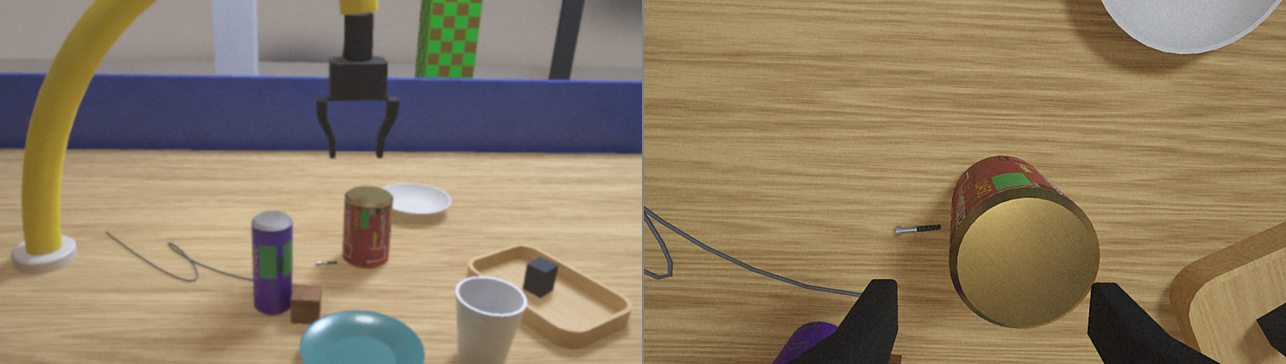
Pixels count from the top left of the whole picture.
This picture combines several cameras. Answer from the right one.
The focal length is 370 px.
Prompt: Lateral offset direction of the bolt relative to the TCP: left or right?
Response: Left.

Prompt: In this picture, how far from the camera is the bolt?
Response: 0.280 m.

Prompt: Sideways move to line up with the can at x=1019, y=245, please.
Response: Right by 0.016 m.

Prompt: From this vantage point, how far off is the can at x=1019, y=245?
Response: 0.174 m.

